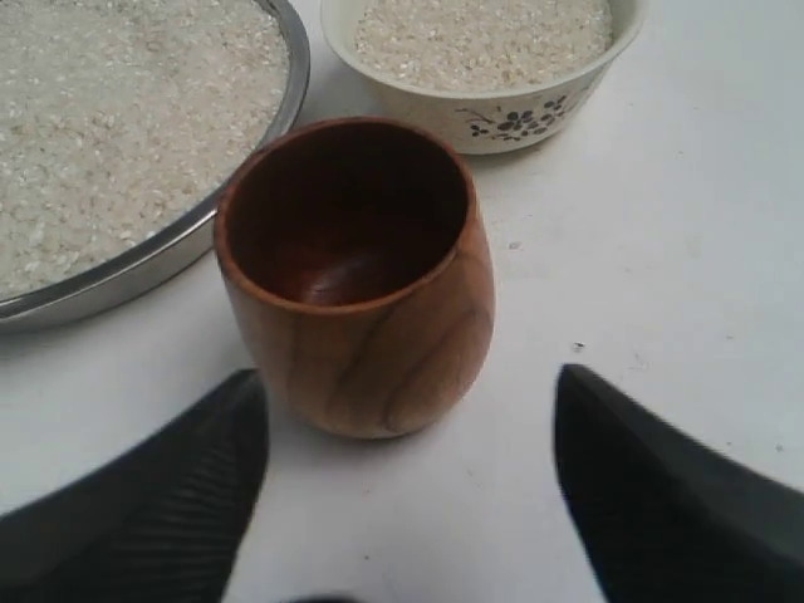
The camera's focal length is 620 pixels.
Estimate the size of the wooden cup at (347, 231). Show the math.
True size ≈ 9.0 cm
Opposite edges: (322, 122), (395, 435)
Size in the image = √((395 − 322)² + (435 − 122)²) = 321 px
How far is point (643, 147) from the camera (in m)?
0.266
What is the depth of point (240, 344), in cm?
22.2
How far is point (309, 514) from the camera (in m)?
0.185
